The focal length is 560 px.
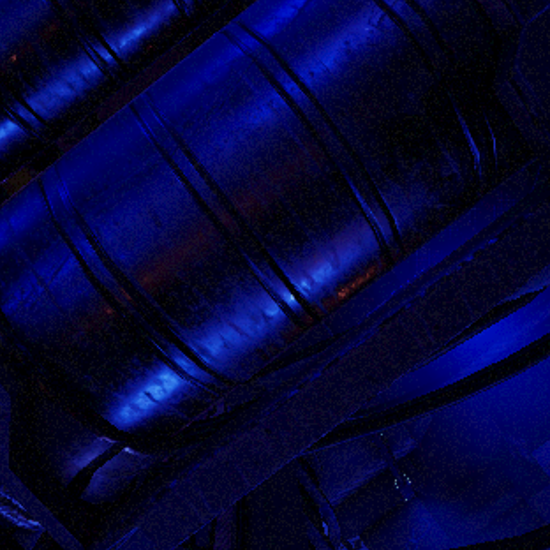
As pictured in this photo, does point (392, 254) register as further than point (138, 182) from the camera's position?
Yes

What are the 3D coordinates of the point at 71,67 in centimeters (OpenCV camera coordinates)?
(-99, -100, 283)

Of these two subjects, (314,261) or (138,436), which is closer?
(314,261)

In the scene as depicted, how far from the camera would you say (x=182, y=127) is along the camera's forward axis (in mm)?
2189

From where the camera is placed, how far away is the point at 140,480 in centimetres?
269

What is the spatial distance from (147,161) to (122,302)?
0.54 metres

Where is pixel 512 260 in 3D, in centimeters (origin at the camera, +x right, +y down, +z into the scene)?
(81, -5, 192)

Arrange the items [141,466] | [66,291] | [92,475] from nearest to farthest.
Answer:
1. [66,291]
2. [92,475]
3. [141,466]

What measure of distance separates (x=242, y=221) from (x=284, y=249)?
20cm

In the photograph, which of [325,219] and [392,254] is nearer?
[325,219]

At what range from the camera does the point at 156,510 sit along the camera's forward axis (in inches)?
76.8

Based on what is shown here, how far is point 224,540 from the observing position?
4961mm

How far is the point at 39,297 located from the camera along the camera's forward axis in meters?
2.15

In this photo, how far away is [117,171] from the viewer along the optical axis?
2.20m

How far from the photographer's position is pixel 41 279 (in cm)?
217

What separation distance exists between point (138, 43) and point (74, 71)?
0.34 metres

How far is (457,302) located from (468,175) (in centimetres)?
68

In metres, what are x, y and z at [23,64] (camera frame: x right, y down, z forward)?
(-1.18, -0.99, 2.76)

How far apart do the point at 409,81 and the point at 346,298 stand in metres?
0.95

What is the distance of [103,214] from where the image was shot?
7.14ft

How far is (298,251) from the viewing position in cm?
222

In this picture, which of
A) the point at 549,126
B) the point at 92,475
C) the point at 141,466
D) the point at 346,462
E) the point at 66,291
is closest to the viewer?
the point at 549,126

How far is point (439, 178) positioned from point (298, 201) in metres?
0.60
